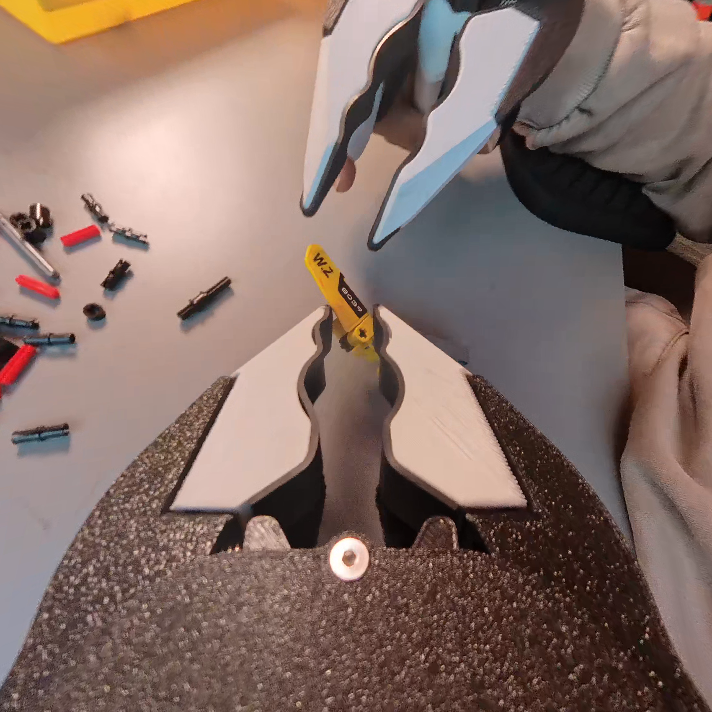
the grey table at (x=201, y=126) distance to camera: 0.208 meters
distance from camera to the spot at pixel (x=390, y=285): 0.206 meters
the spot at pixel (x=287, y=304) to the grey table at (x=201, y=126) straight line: 0.134 meters
